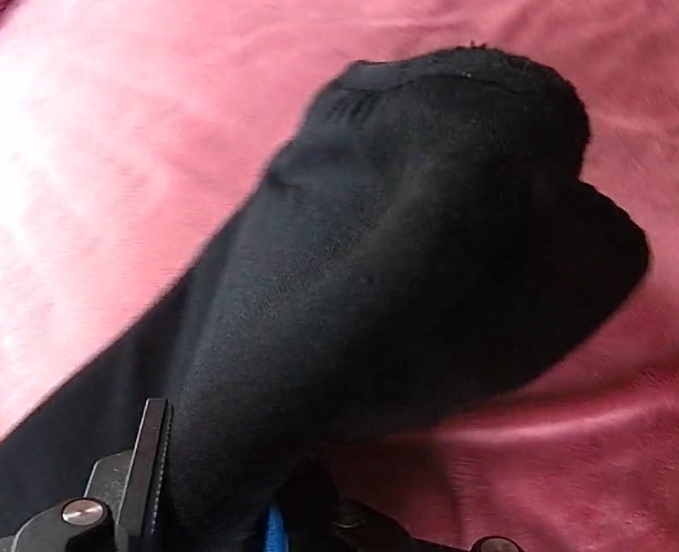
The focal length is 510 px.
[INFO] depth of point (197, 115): 30.2 cm
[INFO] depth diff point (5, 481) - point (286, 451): 9.6 cm
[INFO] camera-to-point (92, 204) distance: 30.7 cm
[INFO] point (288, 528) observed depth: 7.7 cm
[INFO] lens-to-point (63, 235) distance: 30.7 cm
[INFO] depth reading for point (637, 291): 16.3 cm
